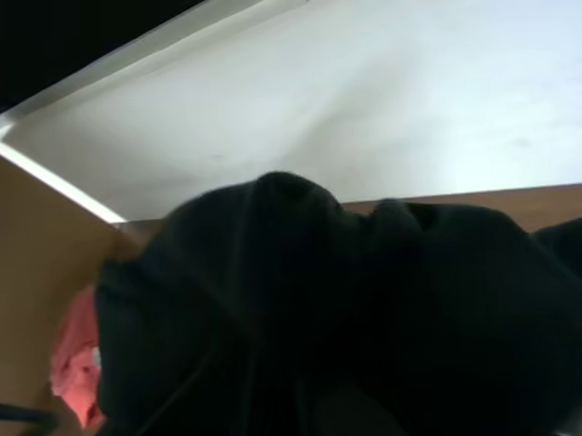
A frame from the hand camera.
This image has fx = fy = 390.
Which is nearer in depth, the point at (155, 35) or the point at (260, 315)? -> the point at (260, 315)
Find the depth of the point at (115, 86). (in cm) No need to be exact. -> 59 centimetres
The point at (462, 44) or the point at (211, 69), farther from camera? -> the point at (211, 69)
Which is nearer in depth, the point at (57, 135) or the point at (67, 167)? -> the point at (57, 135)
